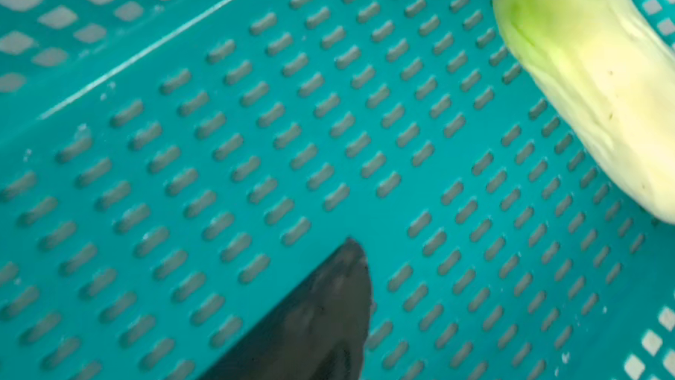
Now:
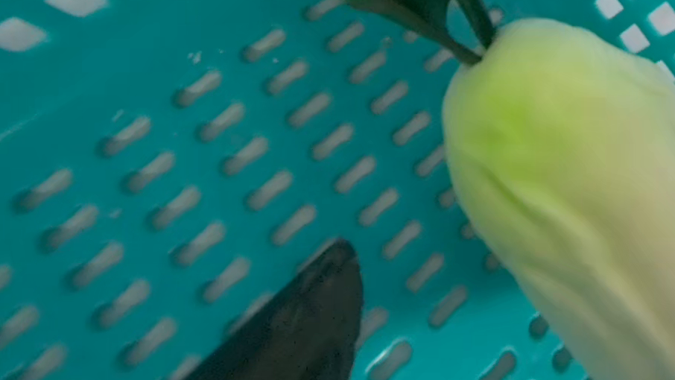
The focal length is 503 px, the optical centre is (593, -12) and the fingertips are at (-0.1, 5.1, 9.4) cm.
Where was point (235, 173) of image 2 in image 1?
[363, 20]
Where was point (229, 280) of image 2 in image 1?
[365, 77]
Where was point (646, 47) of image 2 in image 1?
out of view
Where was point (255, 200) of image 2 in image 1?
[376, 36]
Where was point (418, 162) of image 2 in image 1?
[464, 18]
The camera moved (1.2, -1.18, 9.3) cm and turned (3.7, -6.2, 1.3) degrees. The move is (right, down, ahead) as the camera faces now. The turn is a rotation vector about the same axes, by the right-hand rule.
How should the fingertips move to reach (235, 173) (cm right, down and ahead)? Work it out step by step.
In image 1: (363, 20)
Lens distortion: small
Without the rotation = (363, 20) rotated by (-3.7, 6.2, -1.3) degrees = (426, 55)
Shift in x = 426 - 235 = 191 px
Pixels from centre = 426 - 593 = -167 px
Depth = (focal length × move right - pixels from centre × move ahead) / shift = (503 × 1.2 - (-167) × 9.3) / 191 = (603.6 - (-1553.1)) / 191 = 2156.7 / 191 = 11.3 cm
Right of the camera ≈ -8.1 cm
Down from the camera ≈ 3.9 cm
Offset = (right, down, depth) - fingertips = (-8.1, 3.9, 11.3) - (-0.1, 5.1, 9.4) = (-8.0, -1.2, 1.9) cm
Between the fingers? no
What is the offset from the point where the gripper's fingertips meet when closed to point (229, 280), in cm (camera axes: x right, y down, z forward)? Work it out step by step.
In image 1: (365, 77)
Lens distortion: small
Without the rotation = (365, 77) rotated by (-3.7, 6.2, -1.3) degrees = (428, 111)
Shift in x = 428 - 229 = 199 px
Pixels from centre = 428 - 593 = -165 px
Depth = (focal length × move right - pixels from centre × move ahead) / shift = (503 × 1.2 - (-165) × 9.3) / 199 = (603.6 - (-1534.5)) / 199 = 2138.1 / 199 = 10.7 cm
Right of the camera ≈ -7.8 cm
Down from the camera ≈ 5.8 cm
Offset = (right, down, depth) - fingertips = (-7.8, 5.8, 10.7) - (-0.1, 5.1, 9.4) = (-7.7, 0.7, 1.3) cm
Between the fingers? no
